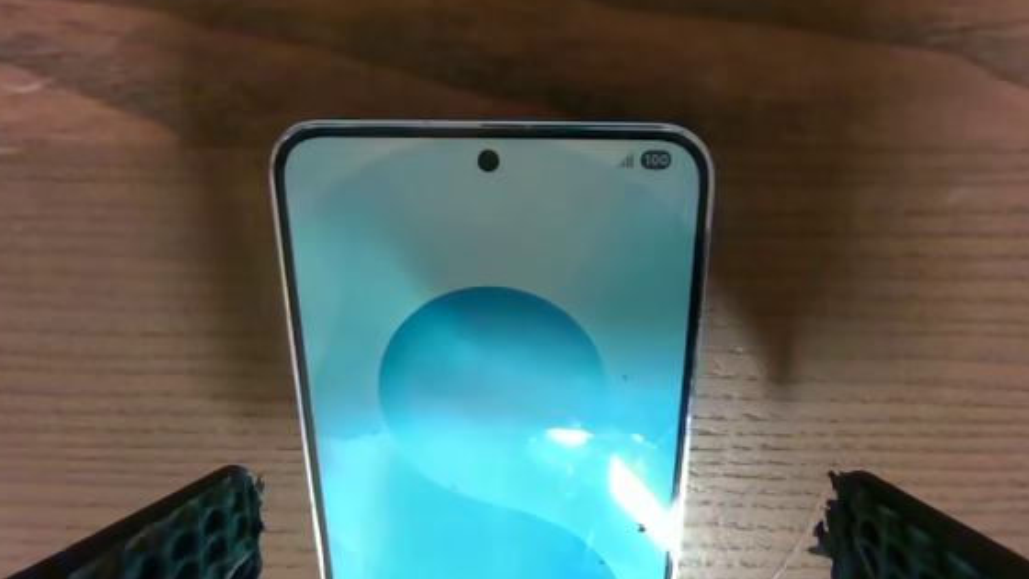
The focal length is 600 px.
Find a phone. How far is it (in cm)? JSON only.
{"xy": [493, 241], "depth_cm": 9.7}
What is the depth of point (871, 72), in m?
0.096
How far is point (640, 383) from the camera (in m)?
0.104
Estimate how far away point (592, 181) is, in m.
0.093
